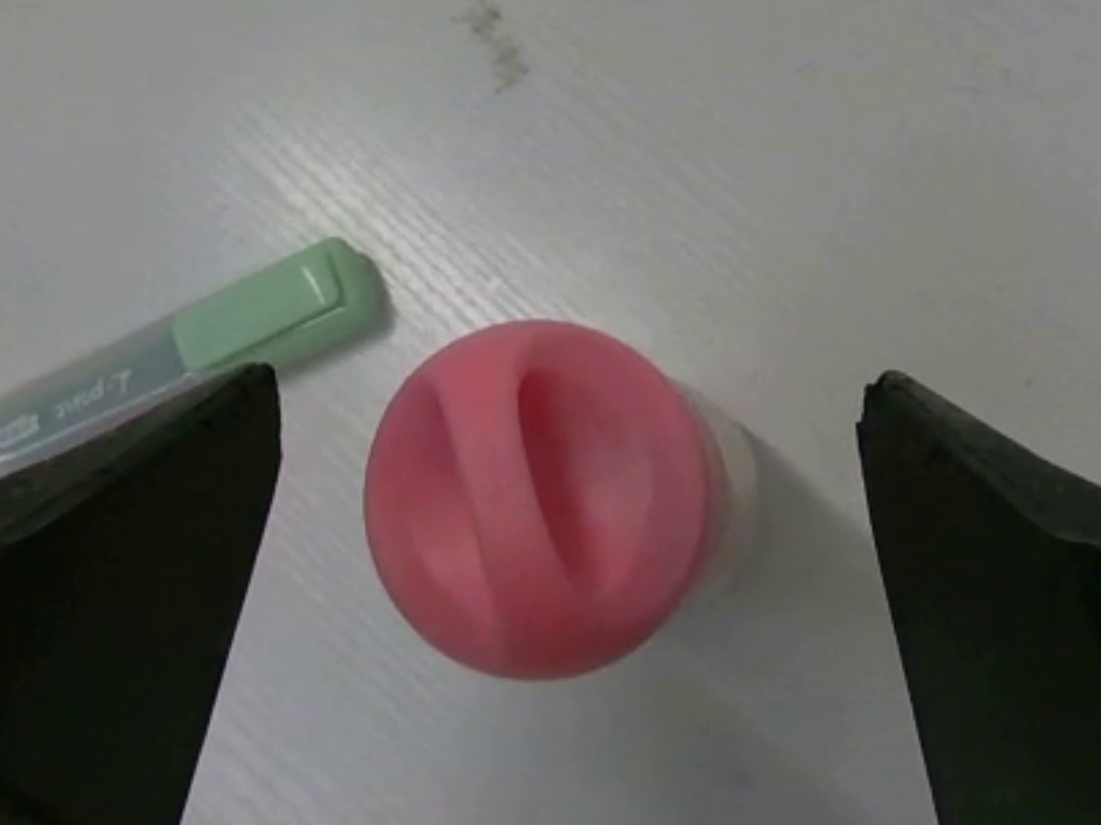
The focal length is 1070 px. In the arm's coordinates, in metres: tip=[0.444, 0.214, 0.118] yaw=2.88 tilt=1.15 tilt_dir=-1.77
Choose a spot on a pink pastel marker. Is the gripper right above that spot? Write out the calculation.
Pink pastel marker: at (543, 496)
Spot straight below the gripper: (564, 393)
Error right in the image ≈ 0.003 m
Error up in the image ≈ -0.016 m
Image right, in the arm's axes = (cos(yaw), sin(yaw)) = (cos(2.88), sin(2.88)) = (-0.966, 0.259)
Image up, in the arm's axes = (-sin(yaw), cos(yaw)) = (-0.259, -0.966)
Move = error right * image right + error up * image up = 0.003 * (-0.966, 0.259) + (-0.016) * (-0.259, -0.966) = (0.001, 0.016) m
Target = tip + move = (0.444, 0.214) + (0.001, 0.016) = (0.445, 0.230) m
Length of the move = sqrt(0.001^2 + 0.016^2) = 0.016 m
Lined up (within 0.02 m)? 0.016 < 0.02, so yes
